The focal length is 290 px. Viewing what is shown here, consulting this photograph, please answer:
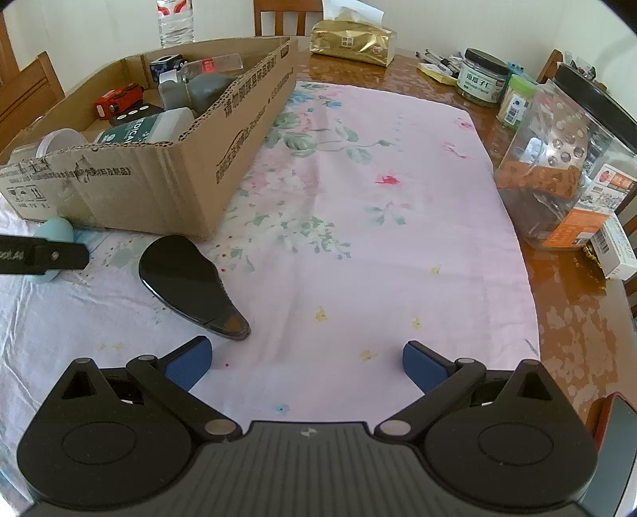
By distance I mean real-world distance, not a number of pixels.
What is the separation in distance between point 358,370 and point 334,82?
0.35 meters

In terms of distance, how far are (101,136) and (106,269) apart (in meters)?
0.10

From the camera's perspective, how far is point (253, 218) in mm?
196

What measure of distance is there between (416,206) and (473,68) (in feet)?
0.99

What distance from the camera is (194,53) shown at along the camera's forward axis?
27.0 centimetres

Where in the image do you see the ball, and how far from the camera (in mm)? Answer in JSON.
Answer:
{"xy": [58, 233], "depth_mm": 162}

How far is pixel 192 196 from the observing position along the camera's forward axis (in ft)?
0.48

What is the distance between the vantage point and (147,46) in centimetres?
94.1

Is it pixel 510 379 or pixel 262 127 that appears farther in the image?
pixel 262 127

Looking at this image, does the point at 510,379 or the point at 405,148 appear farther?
the point at 405,148

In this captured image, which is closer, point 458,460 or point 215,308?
point 458,460

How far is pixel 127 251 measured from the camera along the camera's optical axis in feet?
0.59

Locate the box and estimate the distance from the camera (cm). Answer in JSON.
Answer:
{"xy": [167, 175], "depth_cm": 13.3}

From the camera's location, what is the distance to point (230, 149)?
0.18 meters

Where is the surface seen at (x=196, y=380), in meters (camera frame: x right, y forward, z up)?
(-0.047, 0.113, -0.045)

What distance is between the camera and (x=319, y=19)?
0.84 meters

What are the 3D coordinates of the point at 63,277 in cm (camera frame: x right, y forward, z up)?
(-18.7, 16.8, -0.4)

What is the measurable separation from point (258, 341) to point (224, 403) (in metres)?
0.04

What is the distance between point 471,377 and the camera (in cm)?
7.5
